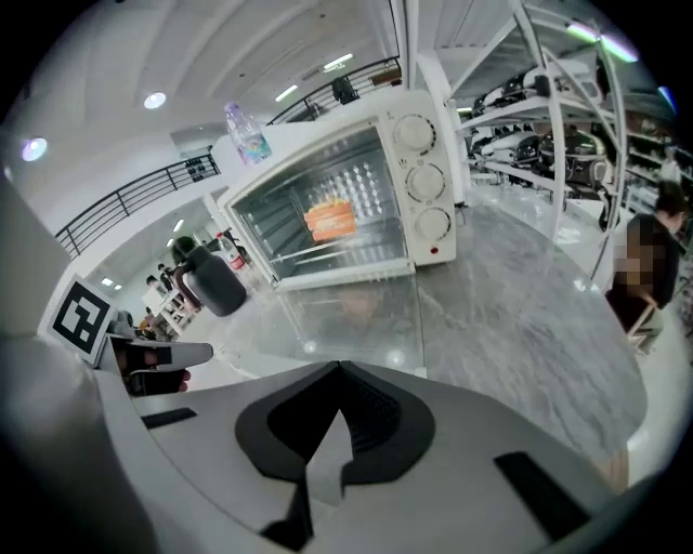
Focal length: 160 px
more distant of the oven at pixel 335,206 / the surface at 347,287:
The surface at 347,287
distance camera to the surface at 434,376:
147 millimetres
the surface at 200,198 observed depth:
3125 millimetres
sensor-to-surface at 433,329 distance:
191 millimetres
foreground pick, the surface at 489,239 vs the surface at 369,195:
The surface at 489,239
